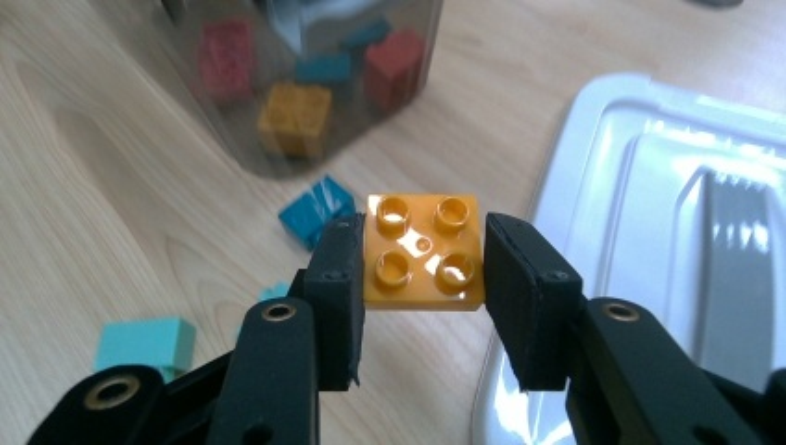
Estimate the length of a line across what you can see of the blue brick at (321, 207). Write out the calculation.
Actual size ≈ 3.1 cm
Edges: (292, 233), (343, 190)
Apparent size = √((343 − 292)² + (233 − 190)²) = 67 px
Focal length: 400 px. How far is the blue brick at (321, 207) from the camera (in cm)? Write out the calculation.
Depth = focal length × actual size ÷ apparent size = 400 × 3.1 ÷ 67 = 18.5 cm
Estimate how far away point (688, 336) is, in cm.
16.5
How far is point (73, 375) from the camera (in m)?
0.17
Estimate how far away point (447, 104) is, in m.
0.24
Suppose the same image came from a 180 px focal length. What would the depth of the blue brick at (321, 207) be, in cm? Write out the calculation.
Depth = focal length × actual size ÷ apparent size = 180 × 3.1 ÷ 67 = 8.3 cm
